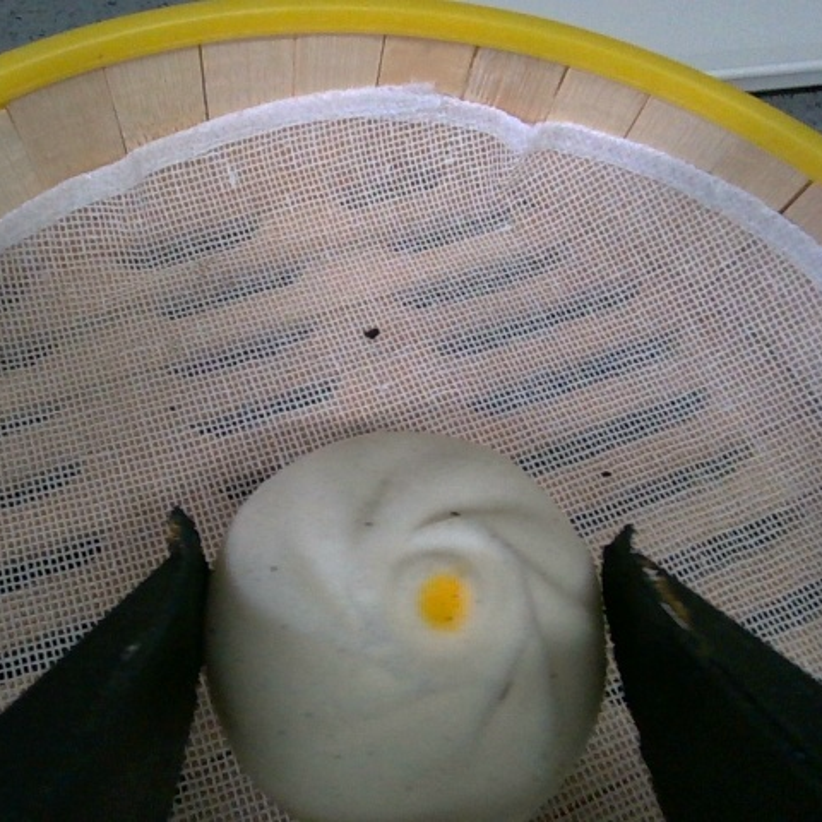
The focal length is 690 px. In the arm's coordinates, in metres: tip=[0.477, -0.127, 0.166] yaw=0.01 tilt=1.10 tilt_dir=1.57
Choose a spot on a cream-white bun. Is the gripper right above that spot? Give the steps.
Cream-white bun: pixel (399, 627)
Where the gripper would land: (398, 564)
Error right in the image ≈ -0.003 m
Error up in the image ≈ -0.016 m
Image right, in the arm's axes = (cos(yaw), sin(yaw)) = (cos(0.01), sin(0.01)) = (1.000, 0.010)
Image up, in the arm's axes = (-sin(yaw), cos(yaw)) = (-0.010, 1.000)
Move = error right × image right + error up × image up = -0.003 × (1.000, 0.010) + (-0.016) × (-0.010, 1.000) = (-0.003, -0.016) m
New position = tip + move = (0.477, -0.127) + (-0.003, -0.016) = (0.474, -0.143) m
Distance to move = √((-0.003)² + (-0.016)²) = 0.016 m
Lined up (within 0.02 m)? 0.016 < 0.02, so yes
